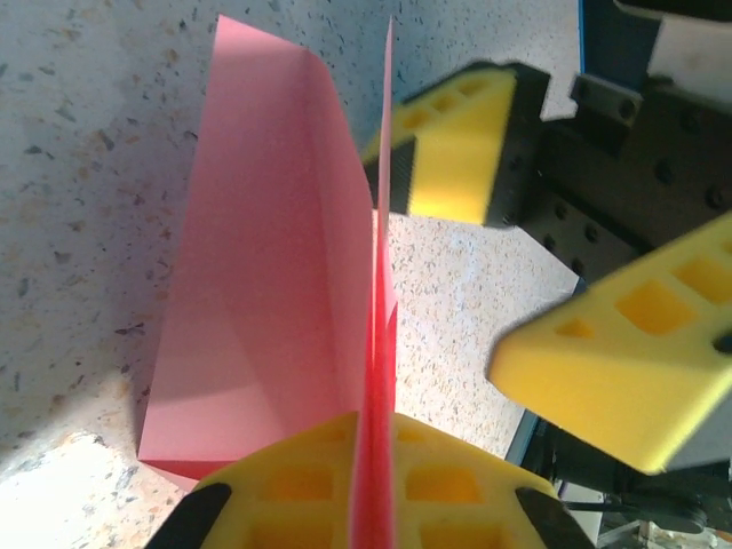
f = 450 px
Need to know if the spot at pixel (455, 434) is further from the camera than the spot at pixel (582, 421).
Answer: yes
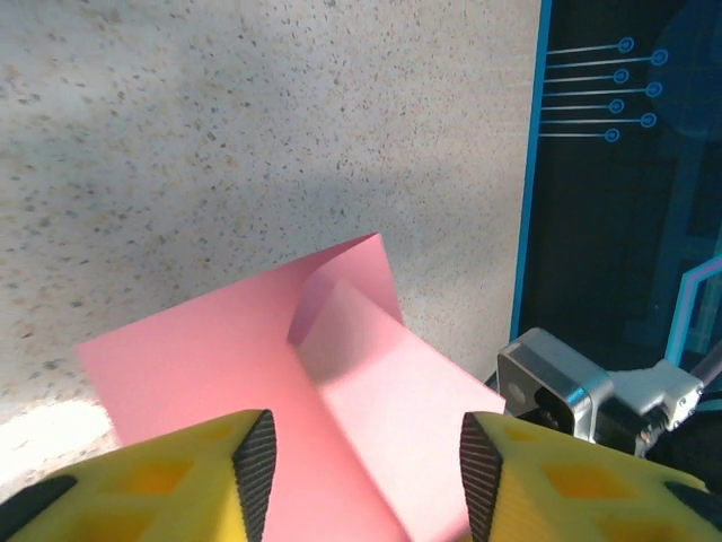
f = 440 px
Need to know if the spot at pixel (635, 24) is further from the camera than the spot at pixel (27, 410).
Answer: yes
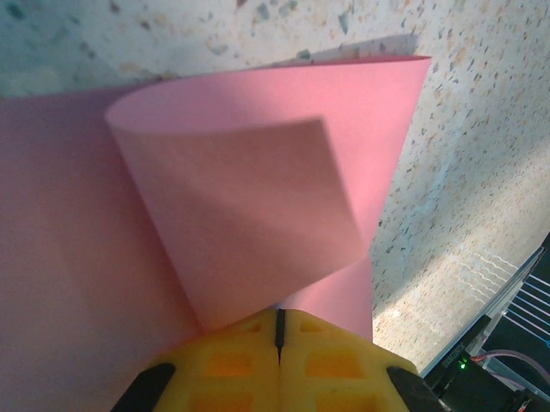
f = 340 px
Need to know if the spot at pixel (535, 100) is further from the camera than the spot at pixel (47, 284).
Answer: yes
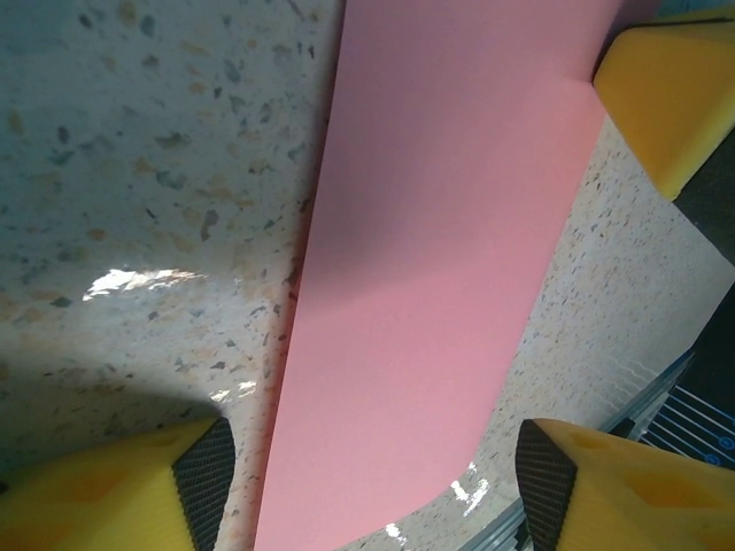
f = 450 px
Need to know if the spot at pixel (616, 26) is further from the camera than the spot at pixel (596, 194).
Answer: no
